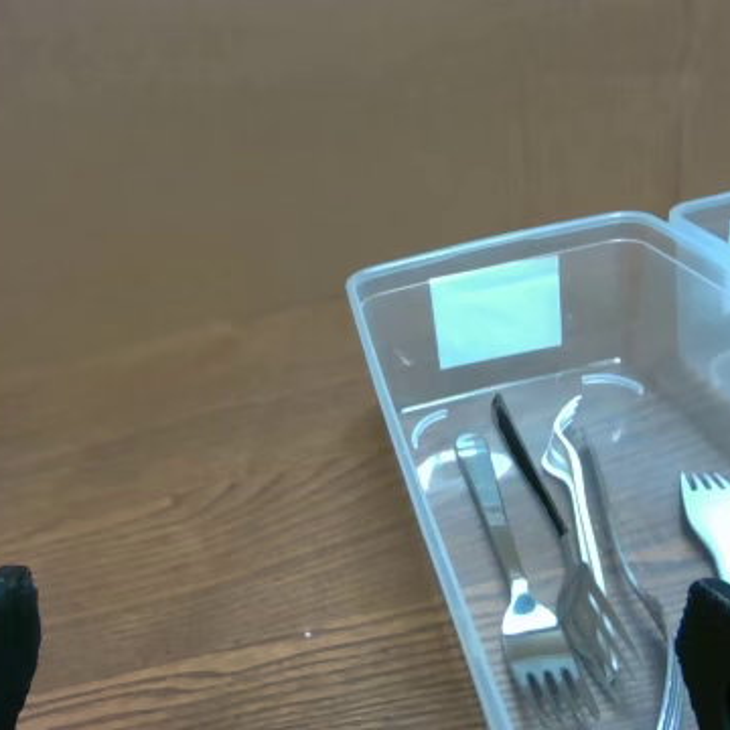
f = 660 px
How far off is the metal fork at pixel (534, 641) from whoever took this picture? -> 10.6 in
For a straight-on approach to the metal fork at pixel (534, 641), what lateral and vertical repositioning does the gripper need first? -> right by 2.8 in and down by 5.8 in
how far the white plastic fork at pixel (718, 516) from gripper fingers -> 10.5 in
